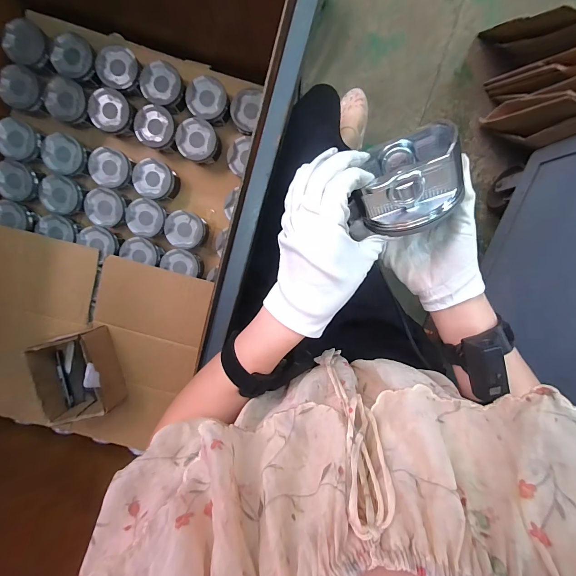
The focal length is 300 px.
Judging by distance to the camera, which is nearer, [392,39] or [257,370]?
[257,370]

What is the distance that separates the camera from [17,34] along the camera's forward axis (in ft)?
2.114

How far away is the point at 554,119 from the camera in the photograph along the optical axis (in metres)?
0.707

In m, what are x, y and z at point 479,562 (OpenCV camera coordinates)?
(0.103, 0.148, 0.160)

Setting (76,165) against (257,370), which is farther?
(76,165)

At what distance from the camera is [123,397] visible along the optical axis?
0.765 metres

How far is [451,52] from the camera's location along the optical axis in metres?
0.958

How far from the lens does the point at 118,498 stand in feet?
0.787

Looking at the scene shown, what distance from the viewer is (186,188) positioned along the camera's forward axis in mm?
766

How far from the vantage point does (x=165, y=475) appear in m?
0.258

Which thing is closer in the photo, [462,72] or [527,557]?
[527,557]

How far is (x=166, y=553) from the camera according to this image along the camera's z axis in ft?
0.559

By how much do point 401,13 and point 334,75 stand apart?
0.274 metres

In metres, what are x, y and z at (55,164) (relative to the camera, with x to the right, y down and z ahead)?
(-0.552, -0.293, 0.707)

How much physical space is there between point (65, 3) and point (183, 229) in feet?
1.886

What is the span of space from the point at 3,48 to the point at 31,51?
51 mm

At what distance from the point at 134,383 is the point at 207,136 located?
653 mm

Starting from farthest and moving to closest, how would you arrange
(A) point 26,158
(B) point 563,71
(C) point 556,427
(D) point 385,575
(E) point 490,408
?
1. (A) point 26,158
2. (B) point 563,71
3. (E) point 490,408
4. (C) point 556,427
5. (D) point 385,575

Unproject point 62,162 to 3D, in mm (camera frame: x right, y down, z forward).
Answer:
(-539, -300, 711)

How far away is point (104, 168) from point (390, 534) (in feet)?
2.788

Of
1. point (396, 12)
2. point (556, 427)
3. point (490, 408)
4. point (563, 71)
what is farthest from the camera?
point (396, 12)

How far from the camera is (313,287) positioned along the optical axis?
10.08 inches

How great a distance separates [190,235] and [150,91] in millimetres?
334
